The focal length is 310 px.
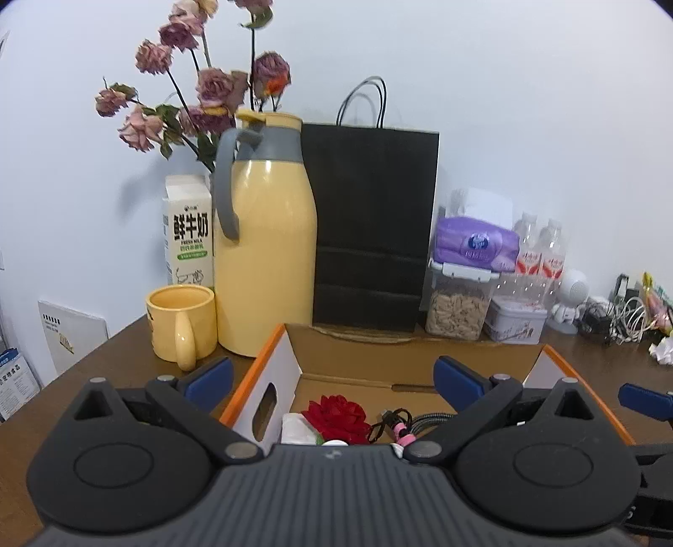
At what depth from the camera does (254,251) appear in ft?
1.182

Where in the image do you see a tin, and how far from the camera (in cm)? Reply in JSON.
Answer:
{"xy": [515, 324], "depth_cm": 47.6}

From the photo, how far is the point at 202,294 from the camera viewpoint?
415 millimetres

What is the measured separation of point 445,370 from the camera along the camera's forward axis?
0.125 metres

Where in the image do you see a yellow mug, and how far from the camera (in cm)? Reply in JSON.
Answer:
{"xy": [181, 322], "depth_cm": 32.9}

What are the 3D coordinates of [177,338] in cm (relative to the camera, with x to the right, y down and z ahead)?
(-17.5, 6.4, 31.5)

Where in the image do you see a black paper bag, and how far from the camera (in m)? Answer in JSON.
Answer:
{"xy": [370, 227], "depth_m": 0.488}

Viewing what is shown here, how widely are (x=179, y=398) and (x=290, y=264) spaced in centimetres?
30.7

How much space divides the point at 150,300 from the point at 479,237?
1.573ft

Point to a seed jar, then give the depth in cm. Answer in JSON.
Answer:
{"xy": [457, 309], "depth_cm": 48.3}

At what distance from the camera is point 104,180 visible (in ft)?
2.052

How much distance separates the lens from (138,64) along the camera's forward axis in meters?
0.351

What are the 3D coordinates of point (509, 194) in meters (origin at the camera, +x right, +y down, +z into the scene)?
(0.349, -0.173, 0.542)

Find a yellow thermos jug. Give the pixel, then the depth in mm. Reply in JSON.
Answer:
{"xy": [267, 253], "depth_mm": 365}

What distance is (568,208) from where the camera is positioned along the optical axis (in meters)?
0.530

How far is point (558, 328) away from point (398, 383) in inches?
17.66

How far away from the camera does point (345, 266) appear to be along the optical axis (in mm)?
509

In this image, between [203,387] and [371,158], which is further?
[371,158]

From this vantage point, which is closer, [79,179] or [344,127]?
[344,127]

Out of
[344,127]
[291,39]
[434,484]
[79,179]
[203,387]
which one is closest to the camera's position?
[434,484]

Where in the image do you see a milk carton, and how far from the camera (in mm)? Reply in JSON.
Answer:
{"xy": [187, 229], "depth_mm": 452}

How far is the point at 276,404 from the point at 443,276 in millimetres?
328

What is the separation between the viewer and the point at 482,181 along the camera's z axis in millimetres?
543
